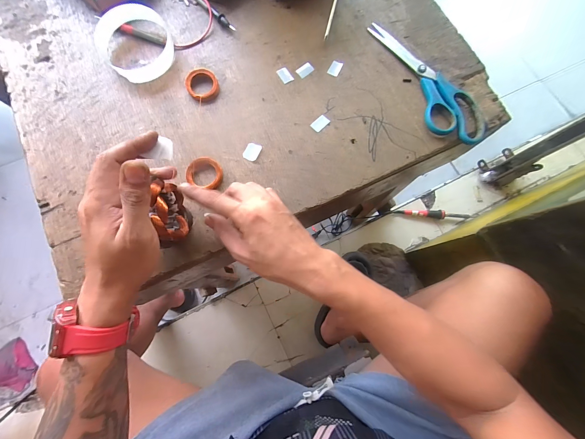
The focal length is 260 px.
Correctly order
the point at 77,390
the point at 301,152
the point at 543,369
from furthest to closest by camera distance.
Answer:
the point at 543,369 > the point at 301,152 > the point at 77,390

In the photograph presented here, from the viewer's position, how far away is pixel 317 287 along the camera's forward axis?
9.90 inches

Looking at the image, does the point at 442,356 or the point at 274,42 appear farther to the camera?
the point at 274,42

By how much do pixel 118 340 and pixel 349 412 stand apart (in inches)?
12.46

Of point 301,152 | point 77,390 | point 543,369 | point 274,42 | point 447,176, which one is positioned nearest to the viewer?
point 77,390

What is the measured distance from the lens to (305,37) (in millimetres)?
393

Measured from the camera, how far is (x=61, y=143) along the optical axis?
1.128 feet

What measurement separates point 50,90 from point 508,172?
112.2 centimetres

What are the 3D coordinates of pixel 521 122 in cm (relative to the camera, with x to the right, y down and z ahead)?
(111.0, -47.0, 125.1)

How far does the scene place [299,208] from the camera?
330 millimetres

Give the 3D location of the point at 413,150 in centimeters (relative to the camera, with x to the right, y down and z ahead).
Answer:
(16.5, -9.4, 35.1)

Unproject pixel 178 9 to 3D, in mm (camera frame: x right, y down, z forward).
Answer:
(-177, -326, 401)

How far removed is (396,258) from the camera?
2.656 ft

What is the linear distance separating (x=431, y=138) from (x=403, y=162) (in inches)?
2.31

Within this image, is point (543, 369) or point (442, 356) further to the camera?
point (543, 369)

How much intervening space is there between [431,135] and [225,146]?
0.935 feet

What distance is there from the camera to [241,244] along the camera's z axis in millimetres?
266

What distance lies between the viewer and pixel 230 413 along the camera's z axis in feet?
1.32

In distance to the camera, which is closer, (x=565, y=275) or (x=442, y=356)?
(x=442, y=356)

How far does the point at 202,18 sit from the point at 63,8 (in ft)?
0.70

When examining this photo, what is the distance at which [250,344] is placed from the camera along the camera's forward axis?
29.36 inches

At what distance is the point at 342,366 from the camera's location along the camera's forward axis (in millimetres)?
477

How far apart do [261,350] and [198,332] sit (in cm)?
19.3
